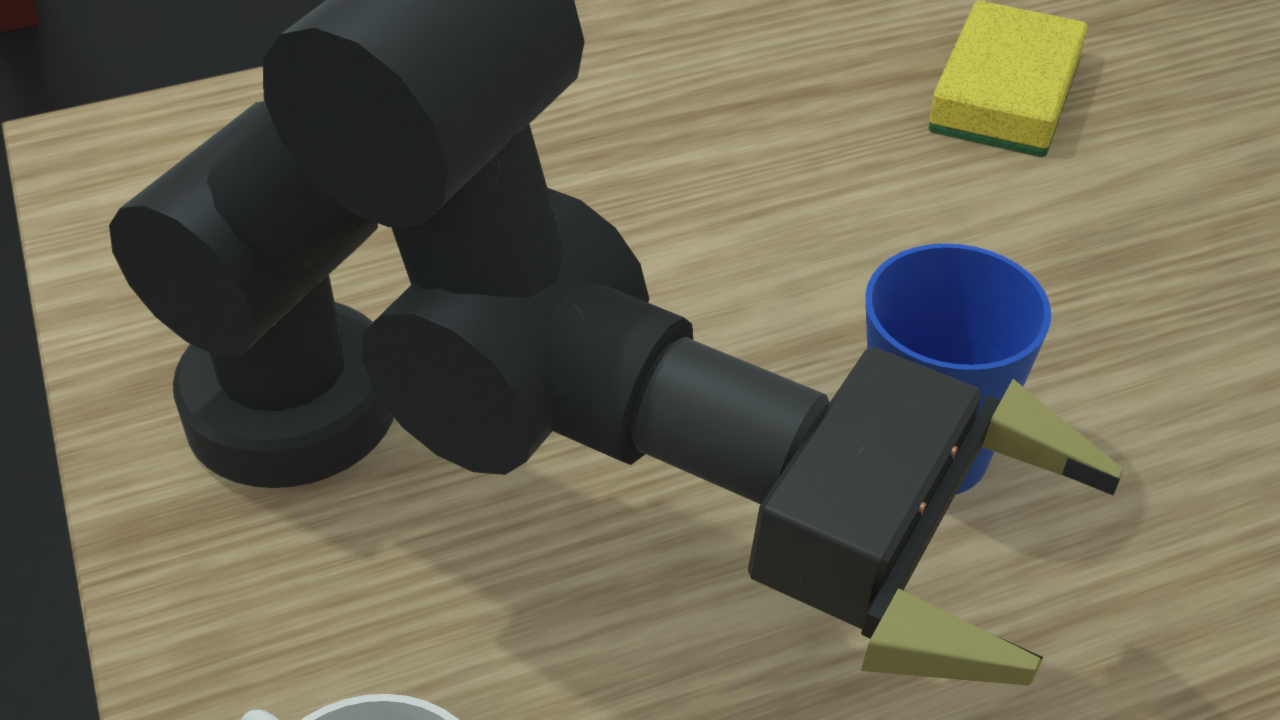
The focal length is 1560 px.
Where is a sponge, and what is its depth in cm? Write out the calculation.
Location: (1008, 78)
Edge pixels: (947, 63), (1068, 91)
Size in pixels = sqrt((1068 - 947)**2 + (91 - 63)**2) = 124 px
Physical size ~ 7.5 cm
Depth = focal length * physical size / size in pixels = 1560 * 7.5 / 124 = 94.4 cm
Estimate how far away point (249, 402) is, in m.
0.76
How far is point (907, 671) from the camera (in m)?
0.53
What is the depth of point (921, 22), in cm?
105.6
